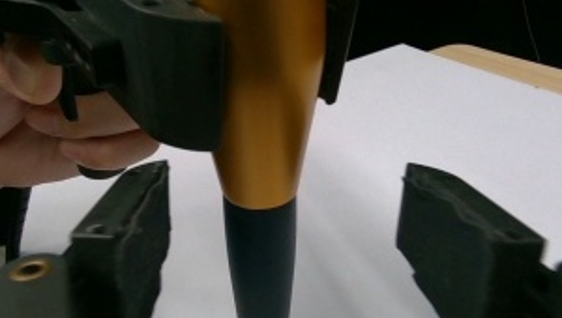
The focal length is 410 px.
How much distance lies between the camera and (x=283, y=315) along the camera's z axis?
81mm

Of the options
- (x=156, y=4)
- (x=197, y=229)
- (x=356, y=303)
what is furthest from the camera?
(x=197, y=229)

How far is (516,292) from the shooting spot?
84 millimetres

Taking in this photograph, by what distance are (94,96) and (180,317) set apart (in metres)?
0.155

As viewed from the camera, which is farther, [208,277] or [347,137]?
[347,137]

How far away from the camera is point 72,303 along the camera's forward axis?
68 millimetres

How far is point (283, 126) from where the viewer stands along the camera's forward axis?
2.22 inches

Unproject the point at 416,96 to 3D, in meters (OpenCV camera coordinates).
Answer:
(0.141, -0.066, 0.441)

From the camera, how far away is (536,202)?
0.290 m

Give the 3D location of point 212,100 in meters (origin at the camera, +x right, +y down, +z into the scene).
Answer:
(-0.008, -0.007, 0.048)

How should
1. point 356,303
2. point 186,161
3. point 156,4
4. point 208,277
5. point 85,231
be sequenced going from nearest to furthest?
point 156,4 → point 85,231 → point 356,303 → point 208,277 → point 186,161

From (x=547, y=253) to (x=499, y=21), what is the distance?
3.939ft

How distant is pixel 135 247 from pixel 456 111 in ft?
1.258

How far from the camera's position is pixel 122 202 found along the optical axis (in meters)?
0.089

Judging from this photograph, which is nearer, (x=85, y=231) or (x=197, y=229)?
(x=85, y=231)

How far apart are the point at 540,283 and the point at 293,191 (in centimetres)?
5.5

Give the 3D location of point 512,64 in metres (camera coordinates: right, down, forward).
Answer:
(0.282, -0.116, 0.523)

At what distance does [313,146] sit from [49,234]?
241 millimetres

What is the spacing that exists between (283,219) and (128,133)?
11.4 cm

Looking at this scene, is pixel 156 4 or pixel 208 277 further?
pixel 208 277

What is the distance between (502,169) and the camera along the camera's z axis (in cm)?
32.4

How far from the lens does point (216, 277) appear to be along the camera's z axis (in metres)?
0.264

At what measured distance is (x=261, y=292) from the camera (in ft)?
0.247
